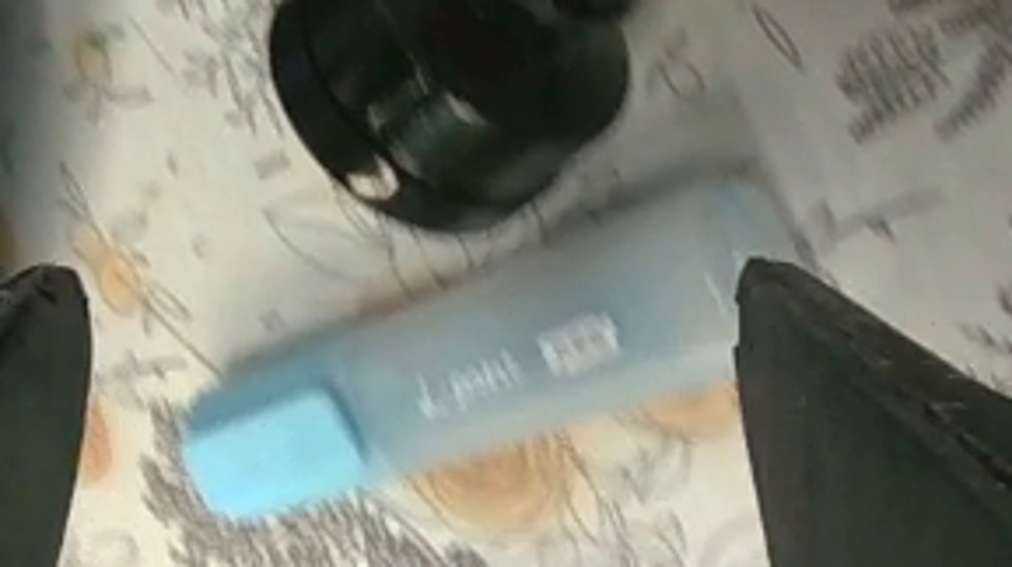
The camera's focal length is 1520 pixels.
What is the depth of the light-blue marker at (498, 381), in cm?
20.4
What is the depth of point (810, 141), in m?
0.181
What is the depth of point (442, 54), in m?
0.168
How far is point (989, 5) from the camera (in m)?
0.163
